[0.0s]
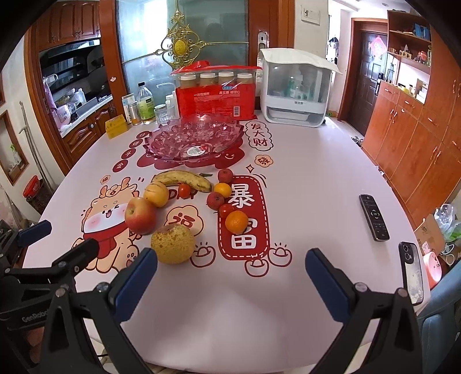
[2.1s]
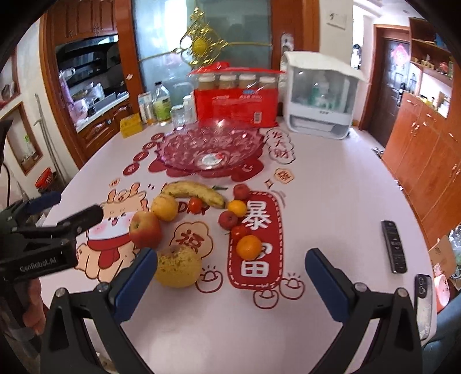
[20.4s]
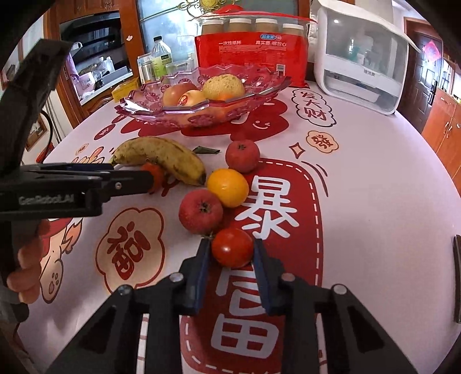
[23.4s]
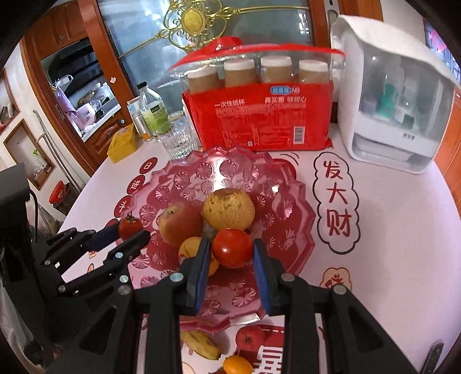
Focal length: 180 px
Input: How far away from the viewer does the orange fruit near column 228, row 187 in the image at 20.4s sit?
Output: 13.8 cm
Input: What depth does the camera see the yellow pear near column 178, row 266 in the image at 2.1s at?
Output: 21.6 cm
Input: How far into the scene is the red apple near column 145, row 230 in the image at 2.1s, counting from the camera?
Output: 26.5 cm
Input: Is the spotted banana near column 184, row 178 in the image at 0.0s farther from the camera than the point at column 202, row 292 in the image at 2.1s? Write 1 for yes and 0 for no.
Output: 1
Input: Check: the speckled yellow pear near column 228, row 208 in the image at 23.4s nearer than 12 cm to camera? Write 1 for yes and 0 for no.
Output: 0
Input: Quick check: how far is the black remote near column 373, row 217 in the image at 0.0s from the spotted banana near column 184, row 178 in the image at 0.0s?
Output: 44.3 cm
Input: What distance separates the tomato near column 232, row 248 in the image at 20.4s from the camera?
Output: 10.6 cm
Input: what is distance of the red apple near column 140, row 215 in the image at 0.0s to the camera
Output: 28.5 cm
